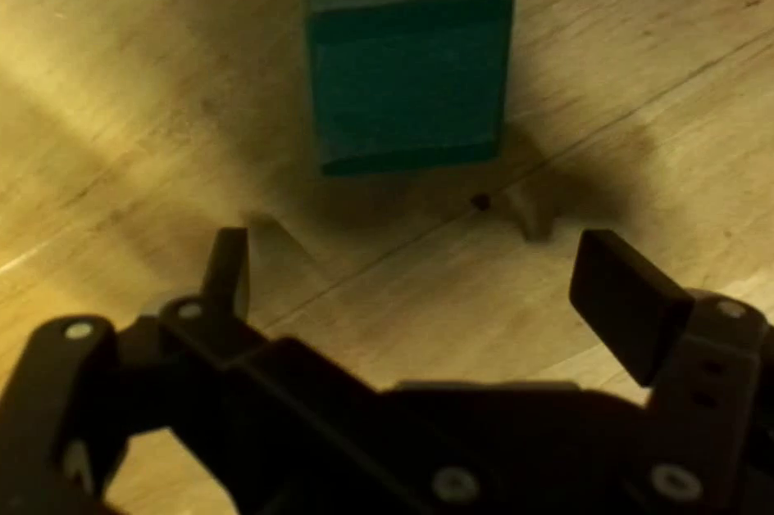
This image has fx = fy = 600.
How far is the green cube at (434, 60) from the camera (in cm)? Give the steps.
Real size ≈ 4.0 cm
Endpoints: (308, 72), (510, 54)
Size in the image = sqrt((510 - 308)^2 + (72 - 54)^2) = 203 px
Depth = focal length * real size / size in the image = 600 * 4.0 / 203 = 11.8 cm
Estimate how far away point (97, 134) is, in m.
0.159
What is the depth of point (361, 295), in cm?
18.9
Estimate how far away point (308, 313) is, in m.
0.193
